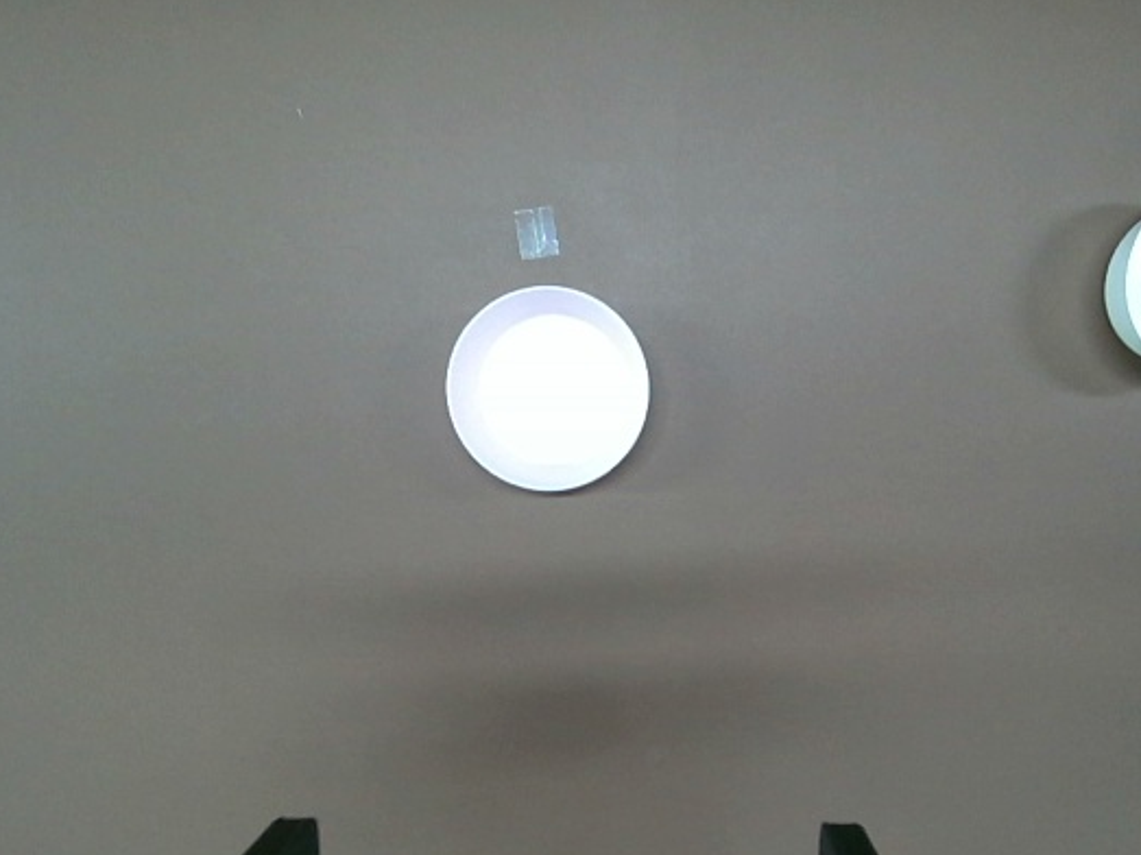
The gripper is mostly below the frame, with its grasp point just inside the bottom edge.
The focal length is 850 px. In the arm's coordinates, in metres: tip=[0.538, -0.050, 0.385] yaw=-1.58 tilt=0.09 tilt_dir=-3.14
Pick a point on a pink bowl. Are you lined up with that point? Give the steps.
Pink bowl: at (548, 391)
Where the gripper would land: (609, 511)
Offset right in the image ≈ -0.038 m
Offset up in the image ≈ 0.078 m
Image right, in the arm's axes = (cos(yaw), sin(yaw)) = (cos(-1.58), sin(-1.58)) = (-0.009, -1.000)
Image up, in the arm's axes = (-sin(yaw), cos(yaw)) = (1.000, -0.009)
Move = offset right · image right + offset up · image up = -0.038 · (-0.009, -1.000) + 0.078 · (1.000, -0.009) = (0.078, 0.037) m
New position = tip + move = (0.538, -0.050) + (0.078, 0.037) = (0.616, -0.013) m
Length of the move = √(0.078² + 0.037²) = 0.086 m
Lined up (within 0.02 m)? 0.086 ≥ 0.02, so no
